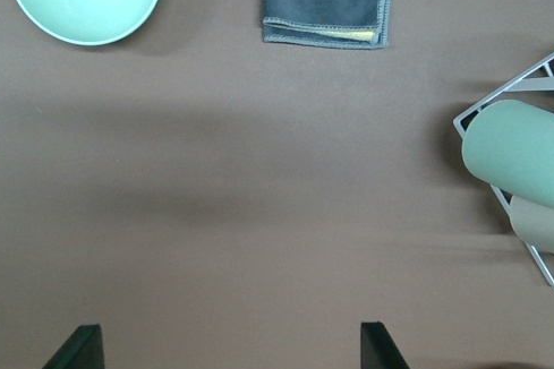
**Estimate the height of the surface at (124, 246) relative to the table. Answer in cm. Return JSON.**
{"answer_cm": 0.0}

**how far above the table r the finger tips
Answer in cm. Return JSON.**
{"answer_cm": 30.5}

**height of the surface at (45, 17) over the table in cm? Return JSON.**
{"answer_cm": 4.6}

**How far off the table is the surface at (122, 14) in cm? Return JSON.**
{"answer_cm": 1.7}

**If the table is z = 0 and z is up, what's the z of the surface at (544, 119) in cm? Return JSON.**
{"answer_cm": 10.5}

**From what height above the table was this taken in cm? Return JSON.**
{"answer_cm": 45.6}

